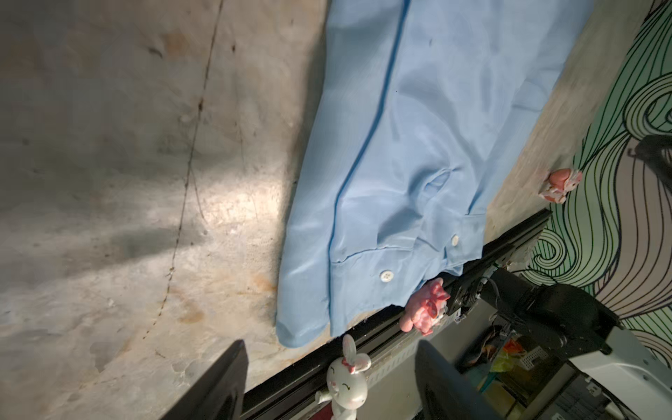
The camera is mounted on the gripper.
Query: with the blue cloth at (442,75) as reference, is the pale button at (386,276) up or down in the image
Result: down
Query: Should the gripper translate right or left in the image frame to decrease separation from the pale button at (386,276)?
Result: right
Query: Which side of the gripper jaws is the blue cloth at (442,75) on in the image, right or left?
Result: right
